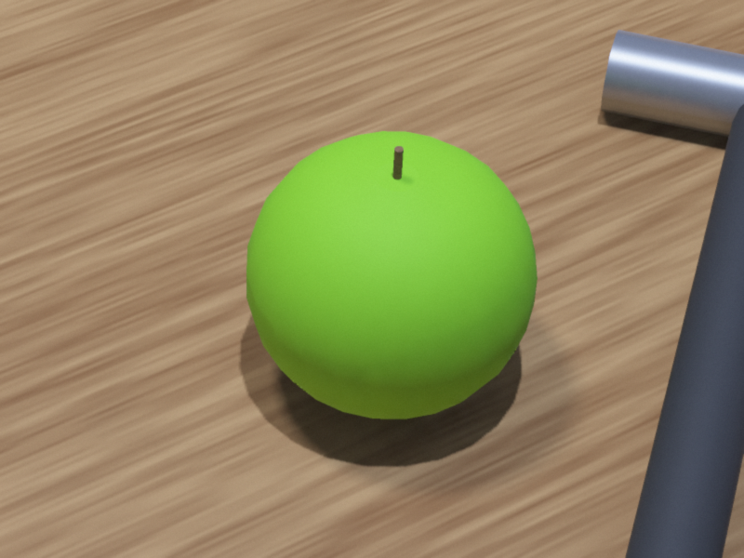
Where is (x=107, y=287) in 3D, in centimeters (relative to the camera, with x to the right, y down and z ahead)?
(-8.0, 0.3, 70.4)

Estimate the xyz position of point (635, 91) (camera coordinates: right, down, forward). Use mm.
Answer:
(85, -60, 750)

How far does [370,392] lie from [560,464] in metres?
0.064

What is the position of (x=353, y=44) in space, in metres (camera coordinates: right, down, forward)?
(-0.006, -0.079, 0.788)

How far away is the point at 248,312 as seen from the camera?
27.51 inches

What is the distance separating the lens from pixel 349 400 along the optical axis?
25.22 inches

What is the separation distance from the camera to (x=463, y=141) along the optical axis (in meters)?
0.755

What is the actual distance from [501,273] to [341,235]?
0.148 feet

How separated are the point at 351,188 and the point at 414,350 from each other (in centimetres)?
4.7

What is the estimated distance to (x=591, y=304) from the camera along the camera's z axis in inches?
27.81

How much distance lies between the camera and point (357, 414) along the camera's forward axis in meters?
0.652

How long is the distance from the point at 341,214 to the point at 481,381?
0.063 metres

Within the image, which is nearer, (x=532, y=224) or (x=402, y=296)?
(x=402, y=296)

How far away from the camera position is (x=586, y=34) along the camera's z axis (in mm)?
796

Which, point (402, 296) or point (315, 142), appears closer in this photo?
point (402, 296)

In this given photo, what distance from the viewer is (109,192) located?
0.733m

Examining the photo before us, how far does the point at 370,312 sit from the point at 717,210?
141 mm

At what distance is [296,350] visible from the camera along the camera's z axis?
0.635 metres

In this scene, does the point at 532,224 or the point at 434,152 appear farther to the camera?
the point at 532,224

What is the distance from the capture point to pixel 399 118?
2.501 ft

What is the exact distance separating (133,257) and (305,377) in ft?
0.317
